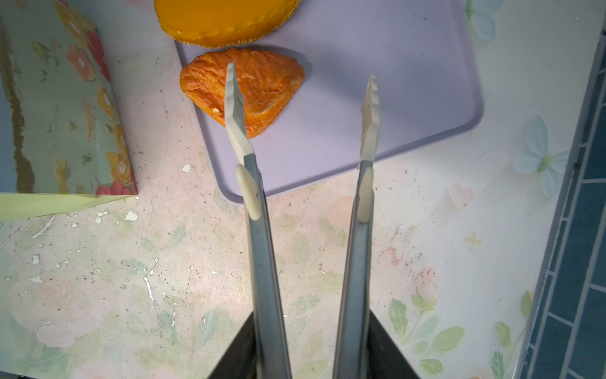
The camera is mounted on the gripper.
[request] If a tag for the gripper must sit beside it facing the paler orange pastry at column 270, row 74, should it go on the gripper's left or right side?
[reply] left
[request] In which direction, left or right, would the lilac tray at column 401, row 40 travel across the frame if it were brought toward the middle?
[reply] left
